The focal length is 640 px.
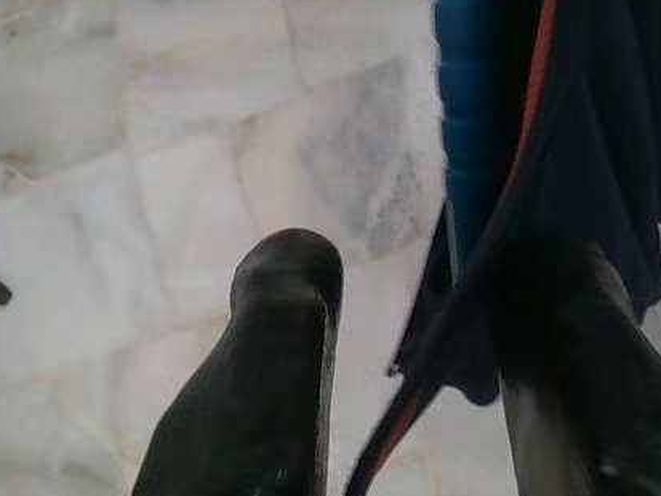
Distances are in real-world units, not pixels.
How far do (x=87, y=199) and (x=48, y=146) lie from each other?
4.72 inches

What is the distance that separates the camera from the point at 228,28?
92.4 cm

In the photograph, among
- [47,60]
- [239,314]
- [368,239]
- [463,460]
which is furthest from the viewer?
[47,60]

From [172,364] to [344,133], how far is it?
0.371m

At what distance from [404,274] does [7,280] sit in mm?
591

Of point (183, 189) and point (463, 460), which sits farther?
point (183, 189)

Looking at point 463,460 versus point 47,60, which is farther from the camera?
point 47,60

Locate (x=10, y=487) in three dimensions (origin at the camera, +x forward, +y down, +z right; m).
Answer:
(0.880, 0.320, -0.426)

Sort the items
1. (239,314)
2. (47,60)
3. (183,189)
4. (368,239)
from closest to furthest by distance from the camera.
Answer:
(239,314) < (368,239) < (183,189) < (47,60)

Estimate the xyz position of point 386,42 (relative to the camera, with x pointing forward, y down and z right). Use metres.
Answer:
(0.836, -0.270, 0.076)

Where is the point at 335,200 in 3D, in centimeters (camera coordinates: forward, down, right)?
(81.1, -5.9, 0.9)

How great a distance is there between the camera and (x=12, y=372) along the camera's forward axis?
0.917 metres

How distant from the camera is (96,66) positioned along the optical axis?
989 millimetres

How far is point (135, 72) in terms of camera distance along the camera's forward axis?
37.89 inches

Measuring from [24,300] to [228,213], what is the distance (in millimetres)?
333

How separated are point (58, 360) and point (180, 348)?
18.8cm

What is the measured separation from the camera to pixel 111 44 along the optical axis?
0.989 meters

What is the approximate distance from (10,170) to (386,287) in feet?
2.051

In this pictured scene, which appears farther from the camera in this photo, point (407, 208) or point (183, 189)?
point (183, 189)

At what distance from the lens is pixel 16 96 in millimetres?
1030

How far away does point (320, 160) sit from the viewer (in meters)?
0.830

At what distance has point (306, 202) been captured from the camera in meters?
0.823

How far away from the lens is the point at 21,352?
0.920m
